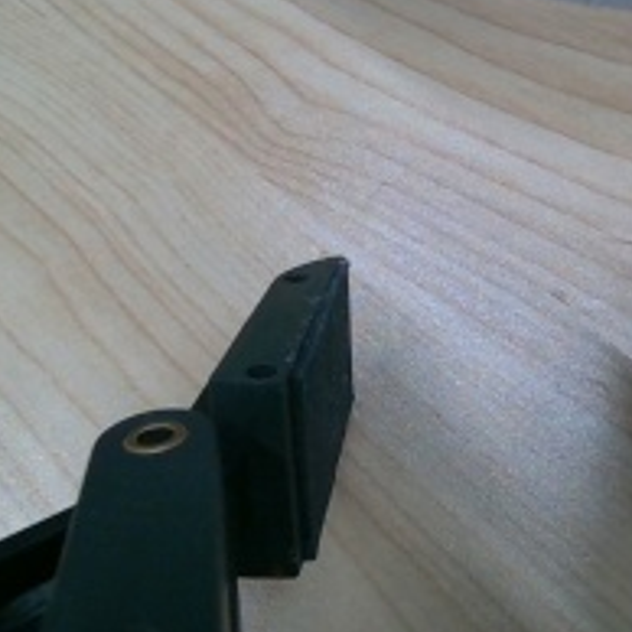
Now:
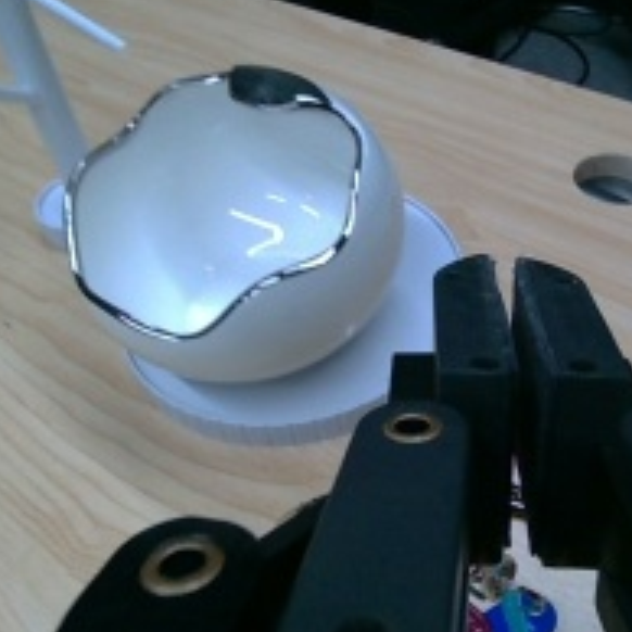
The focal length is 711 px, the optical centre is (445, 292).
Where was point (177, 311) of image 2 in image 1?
out of view
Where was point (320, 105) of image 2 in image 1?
out of view
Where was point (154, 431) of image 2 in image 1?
out of view
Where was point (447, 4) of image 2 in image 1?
out of view
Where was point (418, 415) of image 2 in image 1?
on the gripper
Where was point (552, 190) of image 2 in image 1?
out of view
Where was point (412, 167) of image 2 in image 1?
out of view
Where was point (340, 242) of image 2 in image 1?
out of view
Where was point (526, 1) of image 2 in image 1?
out of view
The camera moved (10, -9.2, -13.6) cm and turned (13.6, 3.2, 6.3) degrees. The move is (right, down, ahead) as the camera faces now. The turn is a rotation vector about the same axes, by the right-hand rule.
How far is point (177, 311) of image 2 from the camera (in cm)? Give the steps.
In image 1: out of view, so can't triangulate
Depth by eye: about 31.9 cm
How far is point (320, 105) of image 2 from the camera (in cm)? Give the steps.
In image 1: out of view, so can't triangulate
Depth by eye: about 27.2 cm
